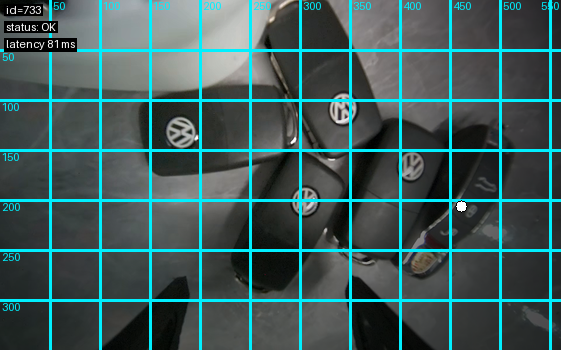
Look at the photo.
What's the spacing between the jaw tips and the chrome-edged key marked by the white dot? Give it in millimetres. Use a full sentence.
Measured at the fingertips, my distance to the chrome-edged key marked by the white dot is 96 mm.
